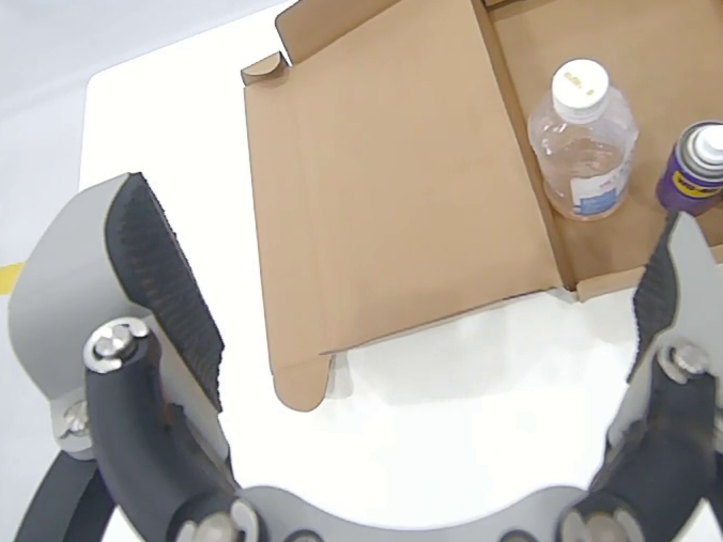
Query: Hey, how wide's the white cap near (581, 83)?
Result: Best guess: 30 millimeters.
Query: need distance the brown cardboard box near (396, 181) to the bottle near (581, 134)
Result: About 193 millimeters, straight-line.
